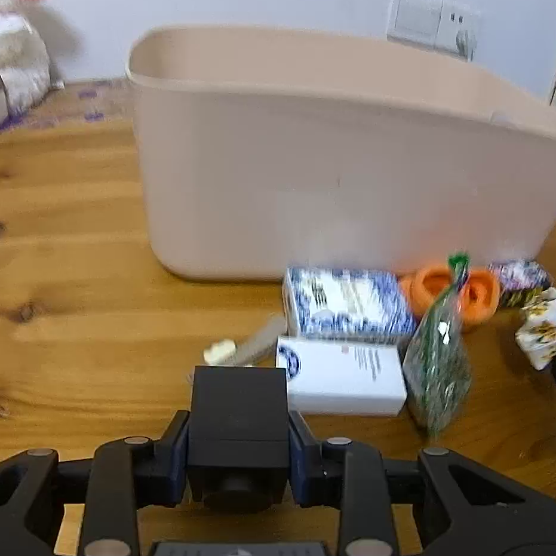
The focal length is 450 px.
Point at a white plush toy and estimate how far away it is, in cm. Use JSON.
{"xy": [0, 27], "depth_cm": 38.8}
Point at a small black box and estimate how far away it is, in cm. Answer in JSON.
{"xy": [239, 397], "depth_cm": 14.5}
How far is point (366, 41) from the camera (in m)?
0.320
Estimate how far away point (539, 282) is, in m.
0.246
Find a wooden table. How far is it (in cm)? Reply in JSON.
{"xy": [0, 295], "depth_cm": 24.0}
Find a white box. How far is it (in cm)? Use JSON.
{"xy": [343, 376], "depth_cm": 19.5}
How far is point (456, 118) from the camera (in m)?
0.173
